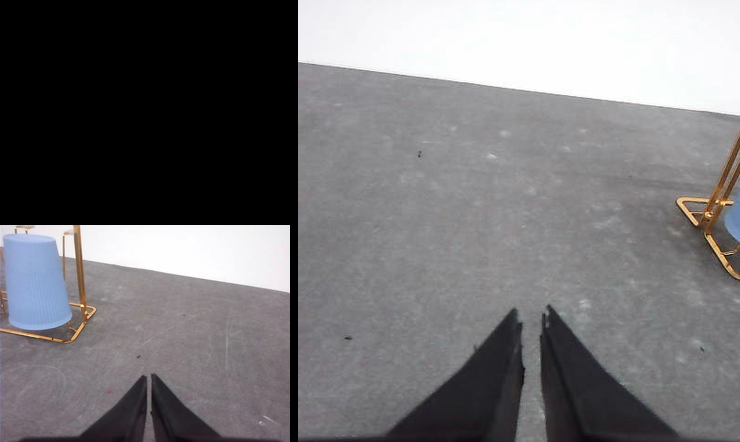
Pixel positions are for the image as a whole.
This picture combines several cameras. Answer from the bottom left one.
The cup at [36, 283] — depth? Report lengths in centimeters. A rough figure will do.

25 centimeters, roughly.

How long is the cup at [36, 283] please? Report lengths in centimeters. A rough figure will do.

12 centimeters or so.

